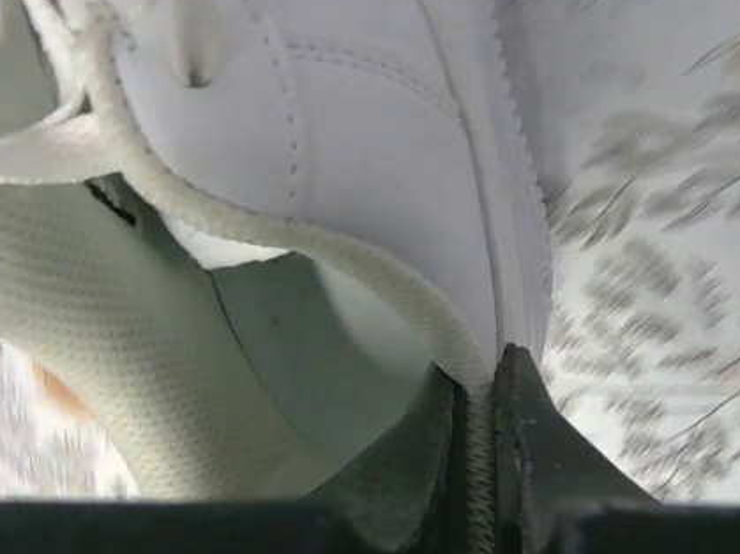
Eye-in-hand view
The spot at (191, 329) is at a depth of 0.140 m.
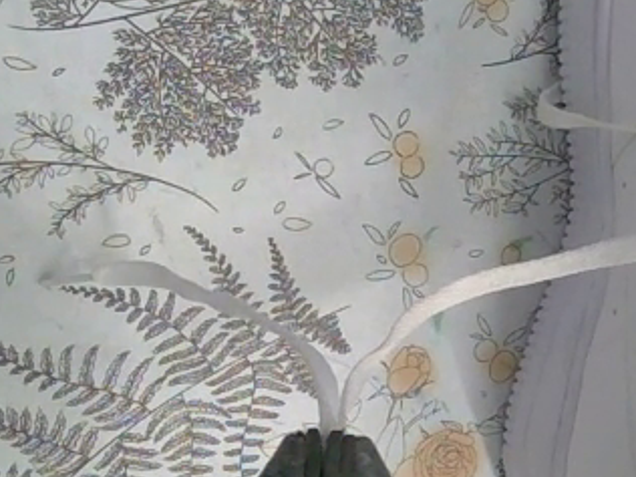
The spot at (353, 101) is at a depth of 0.302 m.
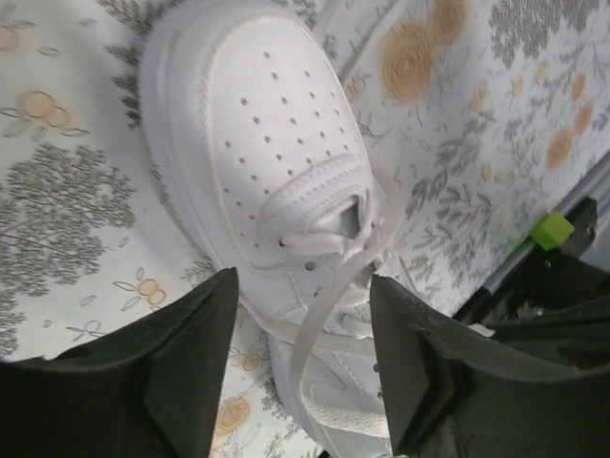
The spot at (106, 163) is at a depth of 0.180 m.
